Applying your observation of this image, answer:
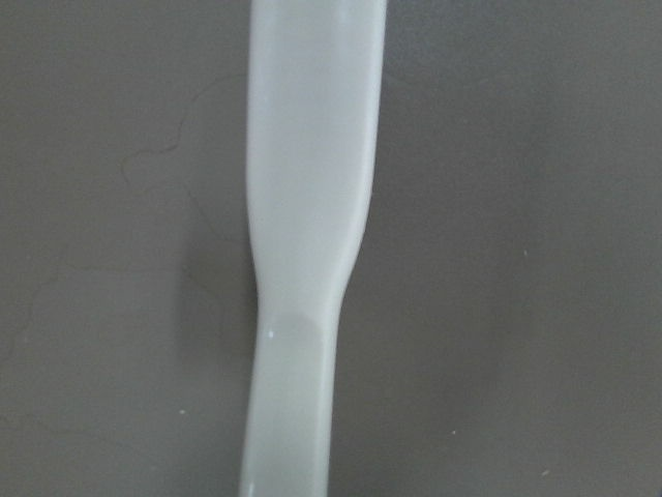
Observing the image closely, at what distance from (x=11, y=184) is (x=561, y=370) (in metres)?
0.236

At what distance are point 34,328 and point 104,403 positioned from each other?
42mm

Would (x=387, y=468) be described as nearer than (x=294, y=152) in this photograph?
No

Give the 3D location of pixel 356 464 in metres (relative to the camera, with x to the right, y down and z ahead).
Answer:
(0.010, 0.090, 0.199)

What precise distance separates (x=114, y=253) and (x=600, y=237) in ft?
0.643

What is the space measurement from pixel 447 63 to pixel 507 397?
13.6 cm

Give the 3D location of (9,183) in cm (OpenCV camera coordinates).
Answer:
(-13.1, -2.6, 19.4)

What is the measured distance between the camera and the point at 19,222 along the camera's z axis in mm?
195

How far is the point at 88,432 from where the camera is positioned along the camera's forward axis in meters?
0.200

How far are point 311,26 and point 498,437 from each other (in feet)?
0.582

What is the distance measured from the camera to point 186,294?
195 millimetres

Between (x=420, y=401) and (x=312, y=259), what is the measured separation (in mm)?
74

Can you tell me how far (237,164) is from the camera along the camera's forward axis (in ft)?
0.628

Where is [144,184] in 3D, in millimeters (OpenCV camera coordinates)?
(-76, -25, 193)

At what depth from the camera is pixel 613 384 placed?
195 millimetres

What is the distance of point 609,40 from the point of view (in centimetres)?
18.6

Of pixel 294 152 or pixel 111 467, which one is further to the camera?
pixel 111 467

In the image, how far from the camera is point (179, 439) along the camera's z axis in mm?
199

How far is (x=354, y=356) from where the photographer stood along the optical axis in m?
0.196

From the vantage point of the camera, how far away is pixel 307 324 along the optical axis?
18.8 cm
